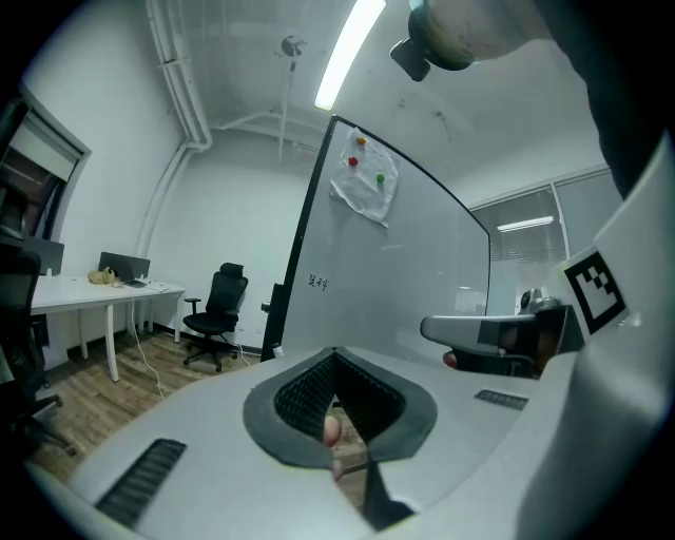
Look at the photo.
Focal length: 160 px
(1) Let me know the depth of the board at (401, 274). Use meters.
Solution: 0.475 m
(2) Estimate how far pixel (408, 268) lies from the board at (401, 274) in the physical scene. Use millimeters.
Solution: 40 mm
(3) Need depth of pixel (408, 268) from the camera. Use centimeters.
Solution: 48.9 cm
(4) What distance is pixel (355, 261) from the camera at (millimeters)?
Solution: 413 mm
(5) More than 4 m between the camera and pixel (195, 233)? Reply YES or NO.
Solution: NO
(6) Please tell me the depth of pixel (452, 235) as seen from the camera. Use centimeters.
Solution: 61.3 cm
